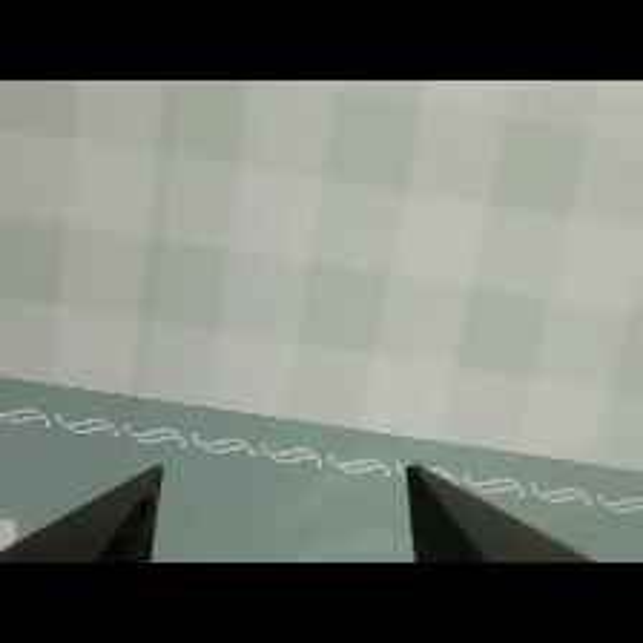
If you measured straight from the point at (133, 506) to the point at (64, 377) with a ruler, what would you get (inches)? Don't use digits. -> Seven inches.
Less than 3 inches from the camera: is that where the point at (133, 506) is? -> No.
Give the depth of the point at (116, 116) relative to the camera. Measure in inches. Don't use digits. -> Twelve inches.
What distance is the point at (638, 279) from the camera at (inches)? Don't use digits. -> Thirteen inches.
